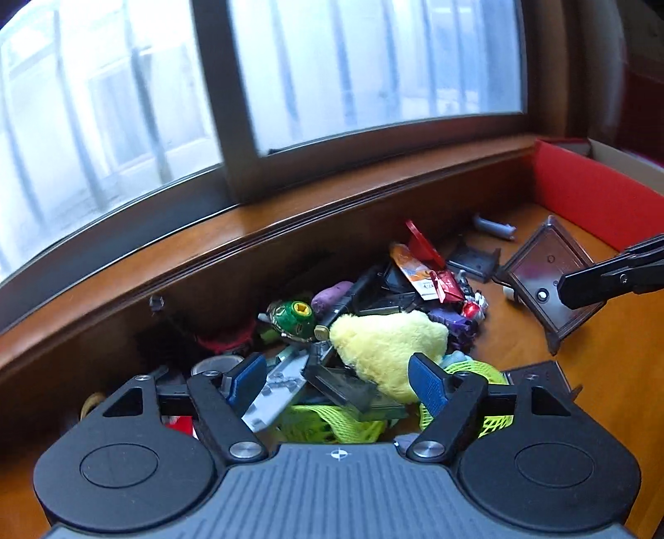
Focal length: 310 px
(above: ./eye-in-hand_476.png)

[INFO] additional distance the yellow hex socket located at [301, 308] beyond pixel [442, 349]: 3.9 centimeters
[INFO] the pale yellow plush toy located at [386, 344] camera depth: 22.0 centimeters
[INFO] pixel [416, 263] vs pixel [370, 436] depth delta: 16.8 centimeters
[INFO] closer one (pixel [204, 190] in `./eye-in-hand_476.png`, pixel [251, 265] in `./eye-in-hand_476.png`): pixel [251, 265] in `./eye-in-hand_476.png`
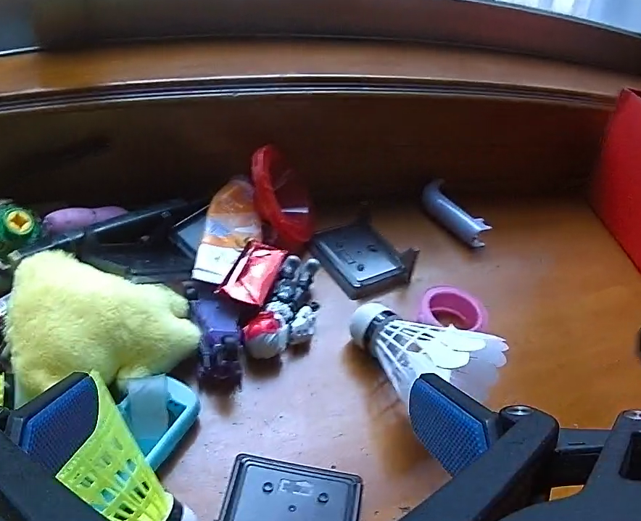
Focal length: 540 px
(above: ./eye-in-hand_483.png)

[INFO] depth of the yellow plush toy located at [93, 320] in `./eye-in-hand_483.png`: 23.4 centimeters
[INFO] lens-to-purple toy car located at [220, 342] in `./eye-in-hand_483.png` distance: 27.0 centimeters
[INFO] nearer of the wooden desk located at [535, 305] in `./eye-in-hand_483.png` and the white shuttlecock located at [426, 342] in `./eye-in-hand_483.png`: the white shuttlecock
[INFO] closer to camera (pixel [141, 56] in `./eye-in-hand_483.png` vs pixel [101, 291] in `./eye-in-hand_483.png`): pixel [101, 291] in `./eye-in-hand_483.png`
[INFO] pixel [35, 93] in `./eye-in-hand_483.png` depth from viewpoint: 30.3 centimeters
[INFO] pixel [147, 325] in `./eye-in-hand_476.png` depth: 25.2 centimeters
